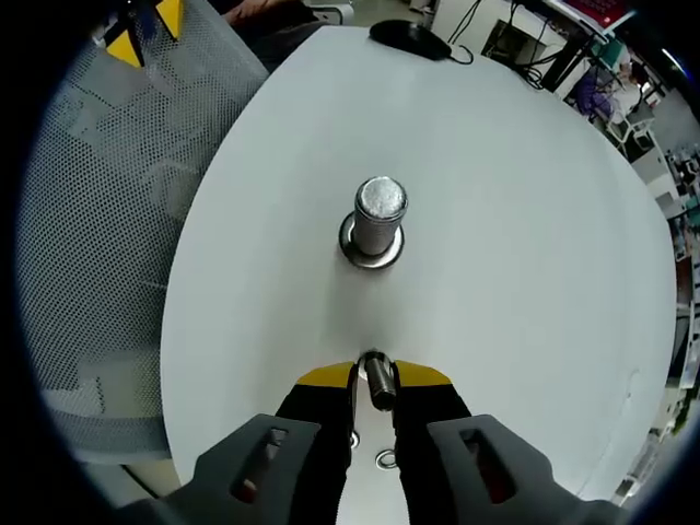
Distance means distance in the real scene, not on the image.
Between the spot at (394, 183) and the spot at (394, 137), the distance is 11.5 centimetres.
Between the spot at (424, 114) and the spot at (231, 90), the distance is 19.8 centimetres.
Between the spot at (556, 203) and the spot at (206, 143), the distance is 34.8 centimetres.
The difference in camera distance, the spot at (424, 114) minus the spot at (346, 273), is 3.4 centimetres.
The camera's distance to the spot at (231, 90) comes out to 15.9 centimetres.
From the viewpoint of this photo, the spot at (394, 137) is 16.6 centimetres away.
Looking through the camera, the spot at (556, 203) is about 16.4 centimetres away.
